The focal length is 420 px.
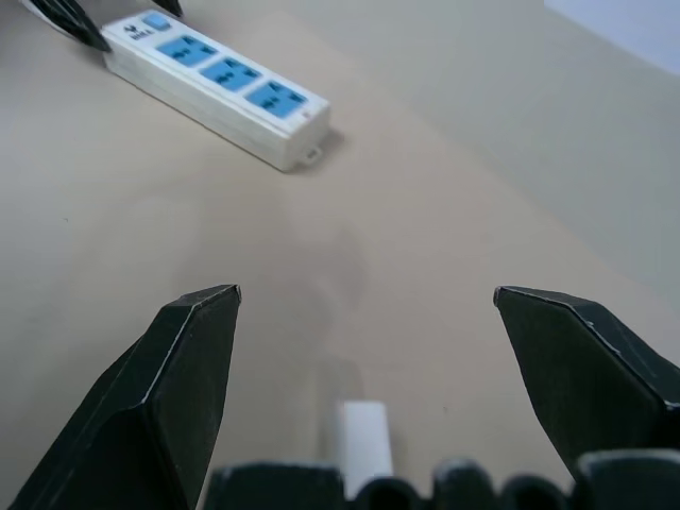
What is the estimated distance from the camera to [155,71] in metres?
0.285

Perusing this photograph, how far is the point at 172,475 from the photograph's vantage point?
0.205ft

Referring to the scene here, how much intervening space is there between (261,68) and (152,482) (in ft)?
0.946

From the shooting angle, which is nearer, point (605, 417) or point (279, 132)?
point (605, 417)

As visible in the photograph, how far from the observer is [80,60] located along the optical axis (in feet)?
1.048

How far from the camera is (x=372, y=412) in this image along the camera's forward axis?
7.02 inches

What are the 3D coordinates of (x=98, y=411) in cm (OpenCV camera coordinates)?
(-3.3, 2.2, 5.8)

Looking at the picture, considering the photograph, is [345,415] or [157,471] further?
[345,415]

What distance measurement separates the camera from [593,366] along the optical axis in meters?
0.068

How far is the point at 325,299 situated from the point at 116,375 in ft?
0.582

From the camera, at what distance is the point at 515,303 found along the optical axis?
0.314 feet

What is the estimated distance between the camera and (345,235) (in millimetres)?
272

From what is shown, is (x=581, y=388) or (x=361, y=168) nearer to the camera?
(x=581, y=388)

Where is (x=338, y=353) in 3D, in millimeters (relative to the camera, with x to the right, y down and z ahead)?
(3, 51, 217)

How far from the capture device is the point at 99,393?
2.37 inches

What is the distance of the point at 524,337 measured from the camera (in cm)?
9.1

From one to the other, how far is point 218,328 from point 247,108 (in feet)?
0.701

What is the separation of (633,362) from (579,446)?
20 mm

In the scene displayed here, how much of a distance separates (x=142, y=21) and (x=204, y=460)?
33.6cm

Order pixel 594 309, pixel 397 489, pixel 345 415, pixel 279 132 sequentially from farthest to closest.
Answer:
pixel 279 132 > pixel 345 415 > pixel 594 309 > pixel 397 489

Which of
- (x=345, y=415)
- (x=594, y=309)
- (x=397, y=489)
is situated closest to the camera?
(x=397, y=489)

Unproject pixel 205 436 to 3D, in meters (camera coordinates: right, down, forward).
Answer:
(-0.023, 0.032, 0.074)

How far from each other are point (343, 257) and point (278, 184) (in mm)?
71
